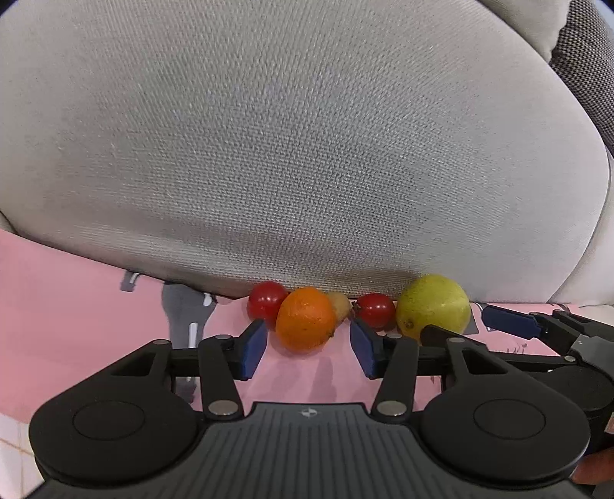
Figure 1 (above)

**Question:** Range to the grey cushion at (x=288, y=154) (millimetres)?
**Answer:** 167 millimeters.

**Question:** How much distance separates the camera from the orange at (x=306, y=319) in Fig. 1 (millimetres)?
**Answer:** 184 millimeters.

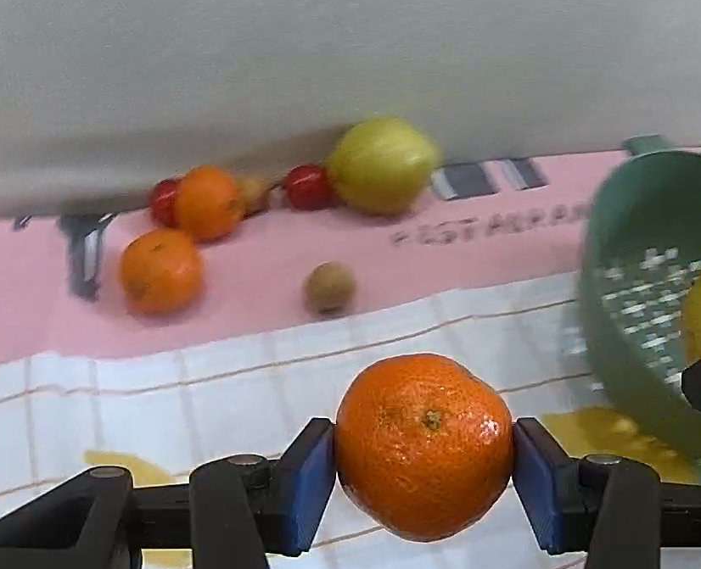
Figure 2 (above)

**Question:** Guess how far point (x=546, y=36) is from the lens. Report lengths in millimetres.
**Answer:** 424 millimeters.

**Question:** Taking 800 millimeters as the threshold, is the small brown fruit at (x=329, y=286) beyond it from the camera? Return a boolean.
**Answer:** False

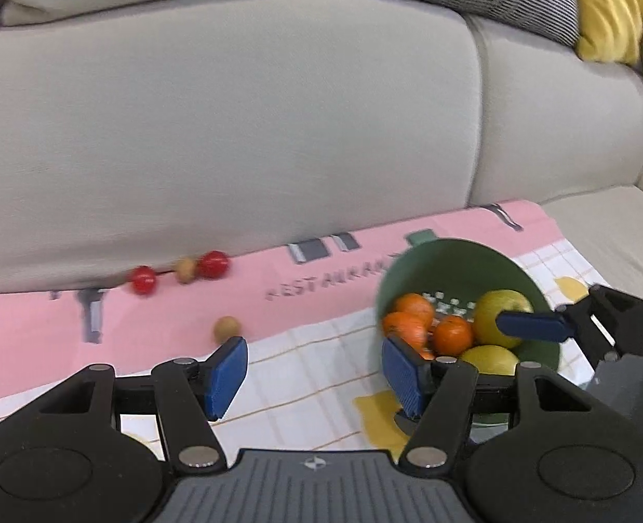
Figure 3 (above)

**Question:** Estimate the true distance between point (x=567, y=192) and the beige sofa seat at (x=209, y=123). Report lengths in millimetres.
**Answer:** 699 millimeters.

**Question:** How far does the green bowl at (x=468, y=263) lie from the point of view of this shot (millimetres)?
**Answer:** 412 millimeters.

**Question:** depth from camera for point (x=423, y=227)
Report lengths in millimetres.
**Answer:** 529 millimeters.

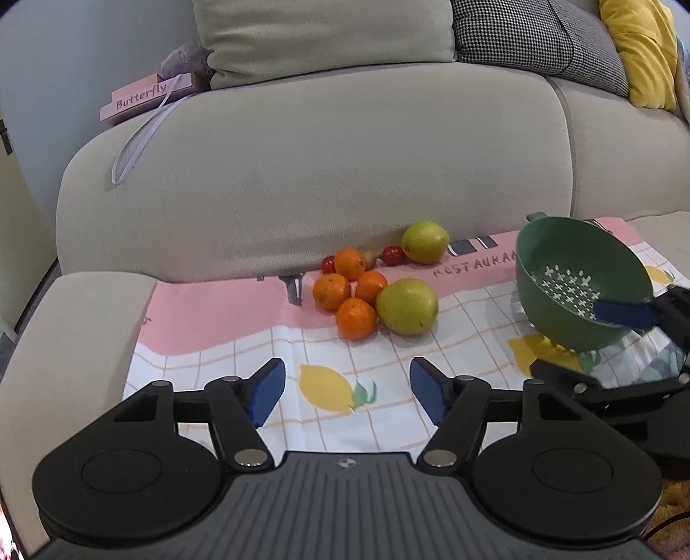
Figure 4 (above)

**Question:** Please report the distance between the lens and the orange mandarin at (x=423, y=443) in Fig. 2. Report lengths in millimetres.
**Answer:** 131 millimeters.

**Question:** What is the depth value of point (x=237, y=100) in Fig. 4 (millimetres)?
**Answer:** 398 millimeters.

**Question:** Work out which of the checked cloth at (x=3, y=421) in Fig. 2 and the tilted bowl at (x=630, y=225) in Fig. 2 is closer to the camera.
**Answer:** The checked cloth.

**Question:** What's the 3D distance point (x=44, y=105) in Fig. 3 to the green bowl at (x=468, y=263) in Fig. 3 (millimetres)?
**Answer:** 481 millimeters.

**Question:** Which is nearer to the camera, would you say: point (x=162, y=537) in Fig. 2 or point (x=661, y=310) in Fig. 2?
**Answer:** Point (x=162, y=537) in Fig. 2.

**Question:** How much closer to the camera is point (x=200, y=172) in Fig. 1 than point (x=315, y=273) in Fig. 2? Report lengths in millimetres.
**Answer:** 192 millimeters.

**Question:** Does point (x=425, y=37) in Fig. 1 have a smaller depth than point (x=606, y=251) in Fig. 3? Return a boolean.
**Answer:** True

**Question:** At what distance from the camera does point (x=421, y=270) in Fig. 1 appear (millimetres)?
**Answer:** 244 millimeters.

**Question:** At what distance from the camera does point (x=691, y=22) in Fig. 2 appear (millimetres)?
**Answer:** 445 millimeters.

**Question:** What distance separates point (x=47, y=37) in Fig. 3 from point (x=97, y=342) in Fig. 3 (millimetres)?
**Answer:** 319 millimeters.

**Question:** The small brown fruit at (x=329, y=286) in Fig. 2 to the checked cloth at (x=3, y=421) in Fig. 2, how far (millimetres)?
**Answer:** 191 millimeters.

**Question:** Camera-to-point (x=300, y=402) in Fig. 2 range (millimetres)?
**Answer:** 324 millimeters.

